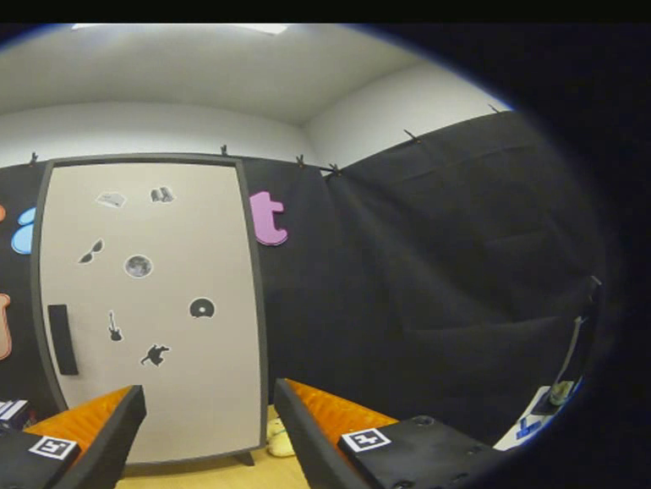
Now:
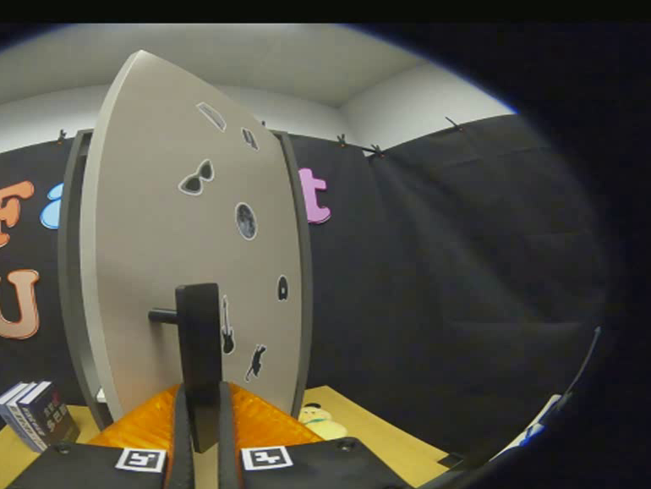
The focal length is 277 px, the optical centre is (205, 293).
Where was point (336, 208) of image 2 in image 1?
[294, 229]
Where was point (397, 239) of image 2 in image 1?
[354, 255]
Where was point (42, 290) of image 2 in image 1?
[14, 314]
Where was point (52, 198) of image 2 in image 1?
[23, 223]
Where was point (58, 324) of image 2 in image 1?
[32, 346]
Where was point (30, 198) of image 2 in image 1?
[1, 222]
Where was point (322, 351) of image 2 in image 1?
[284, 365]
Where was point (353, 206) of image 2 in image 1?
[310, 226]
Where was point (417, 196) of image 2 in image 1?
[372, 213]
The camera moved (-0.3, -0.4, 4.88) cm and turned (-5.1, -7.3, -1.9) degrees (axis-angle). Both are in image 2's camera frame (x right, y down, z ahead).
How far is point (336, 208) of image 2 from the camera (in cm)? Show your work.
In image 1: (294, 229)
Lens distortion: too large to triangulate
Depth by eye ≈ 105.6 cm
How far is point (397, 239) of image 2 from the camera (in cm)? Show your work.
In image 1: (354, 255)
Lens distortion: too large to triangulate
Depth by eye ≈ 102.9 cm
